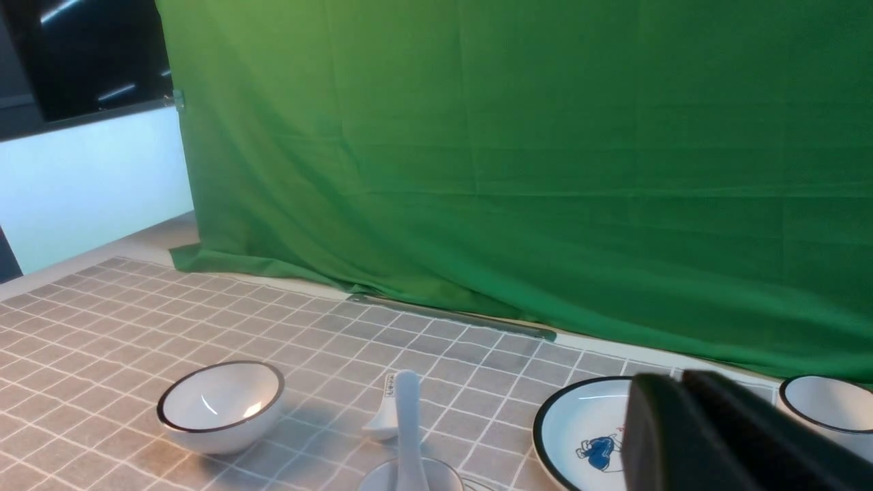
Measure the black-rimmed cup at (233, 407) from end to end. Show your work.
True size ≈ 11.4 cm
Endpoints: (157, 407), (284, 407)
Size in pixels = 284 - 157 = 127 px
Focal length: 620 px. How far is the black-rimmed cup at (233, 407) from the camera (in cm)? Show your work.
Distance from the camera = focal length · true size / size in pixels = 620 · 11.4 / 127 = 55.7 cm
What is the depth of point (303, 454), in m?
0.570
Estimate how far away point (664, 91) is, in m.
0.620
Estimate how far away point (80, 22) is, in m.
1.228
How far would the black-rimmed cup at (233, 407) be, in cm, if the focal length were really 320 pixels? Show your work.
Distance from the camera = focal length · true size / size in pixels = 320 · 11.4 / 127 = 28.7 cm
